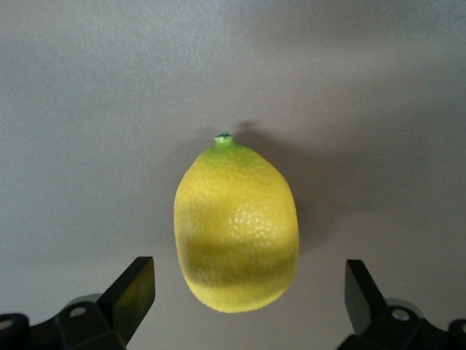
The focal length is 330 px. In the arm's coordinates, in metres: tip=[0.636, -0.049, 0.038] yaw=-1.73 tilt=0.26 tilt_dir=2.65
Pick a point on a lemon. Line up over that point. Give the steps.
Lemon: pixel (235, 211)
Going straight down, the gripper lands at: (250, 275)
Error right in the image ≈ -0.003 m
Error up in the image ≈ 0.044 m
Image right, in the arm's axes = (cos(yaw), sin(yaw)) = (cos(-1.73), sin(-1.73)) = (-0.159, -0.987)
Image up, in the arm's axes = (-sin(yaw), cos(yaw)) = (0.987, -0.159)
Move = error right × image right + error up × image up = -0.003 × (-0.159, -0.987) + 0.044 × (0.987, -0.159) = (0.044, -0.004) m
Target = tip + move = (0.636, -0.049) + (0.044, -0.004) = (0.680, -0.053) m
Length of the move = √(0.044² + (-0.004)²) = 0.044 m
Already lined up (within 0.02 m)? 0.044 ≥ 0.02, so no
